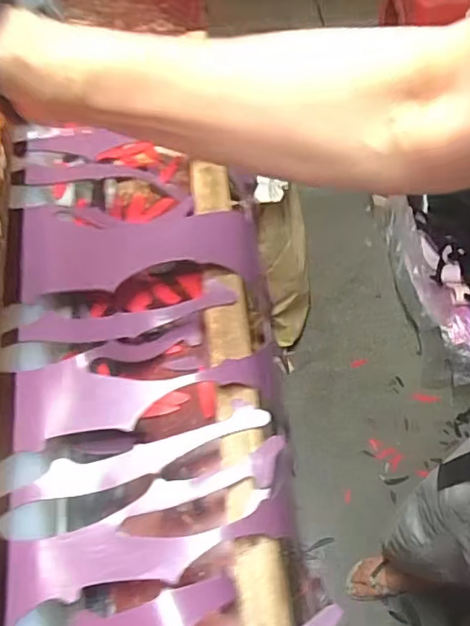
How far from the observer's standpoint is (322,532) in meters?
1.199

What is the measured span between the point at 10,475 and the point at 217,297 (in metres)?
0.218

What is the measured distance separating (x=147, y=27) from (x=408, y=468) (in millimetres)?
1026

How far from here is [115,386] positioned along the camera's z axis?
1.349 feet

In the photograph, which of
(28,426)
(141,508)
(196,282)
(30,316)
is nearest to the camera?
(141,508)

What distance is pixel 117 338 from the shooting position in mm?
466

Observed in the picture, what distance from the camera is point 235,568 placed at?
0.346 m

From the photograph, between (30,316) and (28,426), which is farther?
(30,316)

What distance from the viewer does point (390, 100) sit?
318mm

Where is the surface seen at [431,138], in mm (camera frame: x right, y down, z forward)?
(102, -81, 299)

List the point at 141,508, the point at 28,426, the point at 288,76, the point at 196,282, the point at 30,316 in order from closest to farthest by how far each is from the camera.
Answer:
the point at 288,76, the point at 141,508, the point at 28,426, the point at 30,316, the point at 196,282

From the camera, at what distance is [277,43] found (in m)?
0.336

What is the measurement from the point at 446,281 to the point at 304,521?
691 millimetres

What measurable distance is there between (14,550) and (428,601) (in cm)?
99.6

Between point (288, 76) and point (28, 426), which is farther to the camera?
point (28, 426)

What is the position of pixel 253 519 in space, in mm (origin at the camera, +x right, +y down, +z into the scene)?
(13, 147, 353)

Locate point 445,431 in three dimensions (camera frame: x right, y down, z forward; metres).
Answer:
(0.552, 0.320, 1.329)

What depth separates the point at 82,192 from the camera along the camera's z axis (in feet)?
1.956

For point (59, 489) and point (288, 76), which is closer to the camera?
point (288, 76)

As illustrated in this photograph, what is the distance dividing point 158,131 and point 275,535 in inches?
10.29

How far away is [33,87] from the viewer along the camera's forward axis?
0.336m

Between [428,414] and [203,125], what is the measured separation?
1205 mm

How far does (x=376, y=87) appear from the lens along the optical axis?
0.318 metres
